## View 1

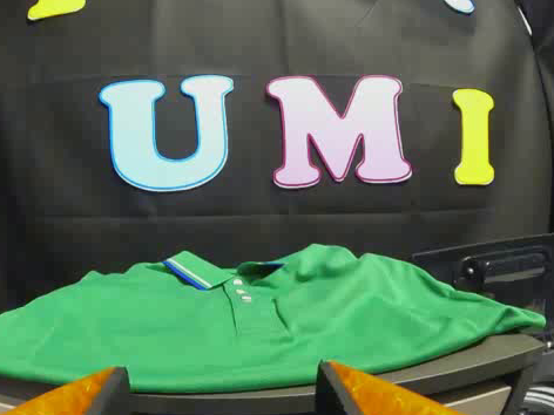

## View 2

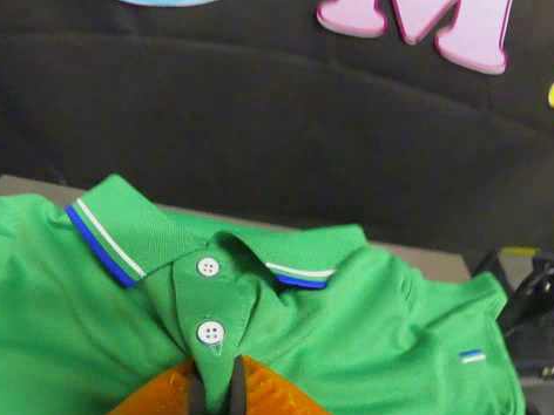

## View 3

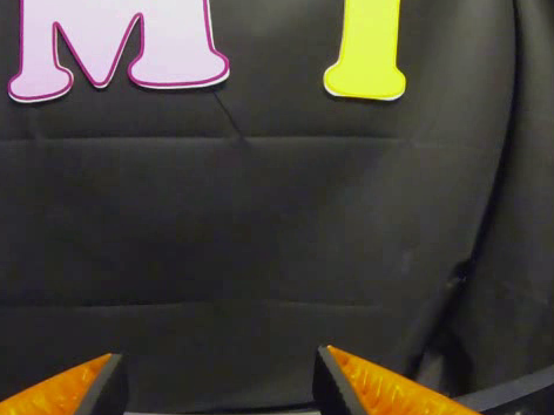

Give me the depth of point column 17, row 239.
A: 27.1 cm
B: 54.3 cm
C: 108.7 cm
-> B: 54.3 cm
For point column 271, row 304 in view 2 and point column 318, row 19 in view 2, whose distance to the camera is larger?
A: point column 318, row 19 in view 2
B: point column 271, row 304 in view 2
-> A: point column 318, row 19 in view 2
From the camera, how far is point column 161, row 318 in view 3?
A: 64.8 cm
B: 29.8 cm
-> A: 64.8 cm
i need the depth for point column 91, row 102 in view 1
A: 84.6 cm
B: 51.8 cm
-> A: 84.6 cm
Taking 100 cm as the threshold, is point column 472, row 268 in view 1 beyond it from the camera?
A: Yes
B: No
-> B: No
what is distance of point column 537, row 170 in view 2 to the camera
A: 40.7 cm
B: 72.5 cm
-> B: 72.5 cm
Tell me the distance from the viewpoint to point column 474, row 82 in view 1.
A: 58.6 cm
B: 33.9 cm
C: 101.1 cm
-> C: 101.1 cm
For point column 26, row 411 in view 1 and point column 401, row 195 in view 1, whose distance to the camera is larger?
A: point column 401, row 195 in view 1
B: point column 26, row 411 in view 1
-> A: point column 401, row 195 in view 1
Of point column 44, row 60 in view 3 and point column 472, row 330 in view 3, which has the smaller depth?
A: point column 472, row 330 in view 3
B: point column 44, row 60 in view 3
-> B: point column 44, row 60 in view 3
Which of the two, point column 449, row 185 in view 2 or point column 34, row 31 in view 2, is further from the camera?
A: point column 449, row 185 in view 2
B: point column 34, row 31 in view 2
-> A: point column 449, row 185 in view 2
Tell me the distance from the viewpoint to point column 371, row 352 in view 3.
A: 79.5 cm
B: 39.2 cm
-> A: 79.5 cm
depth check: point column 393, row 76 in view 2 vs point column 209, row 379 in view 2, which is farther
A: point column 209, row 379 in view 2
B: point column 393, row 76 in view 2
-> B: point column 393, row 76 in view 2
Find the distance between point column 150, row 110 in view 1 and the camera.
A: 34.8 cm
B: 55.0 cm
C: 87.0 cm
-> C: 87.0 cm
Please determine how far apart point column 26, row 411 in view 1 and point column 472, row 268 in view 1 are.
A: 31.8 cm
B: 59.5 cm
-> B: 59.5 cm
